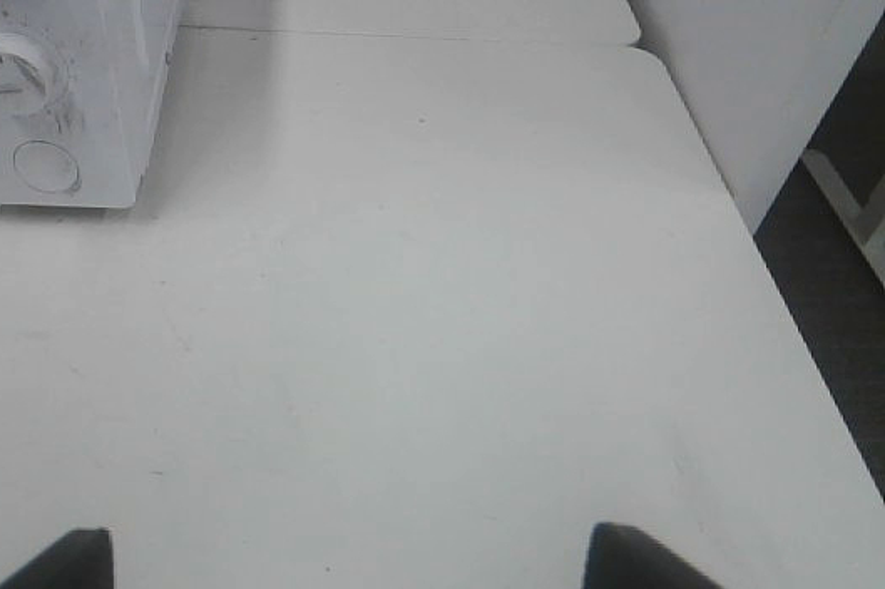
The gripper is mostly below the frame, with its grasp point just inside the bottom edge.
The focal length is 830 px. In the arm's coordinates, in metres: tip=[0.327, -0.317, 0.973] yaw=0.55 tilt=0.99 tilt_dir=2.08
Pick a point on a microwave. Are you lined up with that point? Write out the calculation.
Microwave: pixel (34, 86)
Going straight down, the gripper lands: below the picture
Error right in the picture ≈ -0.143 m
Error up in the picture ≈ 0.318 m
Picture right, in the arm's axes = (cos(yaw), sin(yaw)) = (cos(0.55), sin(0.55)) = (0.853, 0.523)
Picture up, in the arm's axes = (-sin(yaw), cos(yaw)) = (-0.523, 0.853)
Move = error right × picture right + error up × picture up = -0.143 × (0.853, 0.523) + 0.318 × (-0.523, 0.853) = (-0.288, 0.196) m
New position = tip + move = (0.327, -0.317) + (-0.288, 0.196) = (0.039, -0.121) m
Length of the move = √((-0.288)² + 0.196²) = 0.348 m
Lined up (within 0.02 m)? 0.348 ≥ 0.02, so no
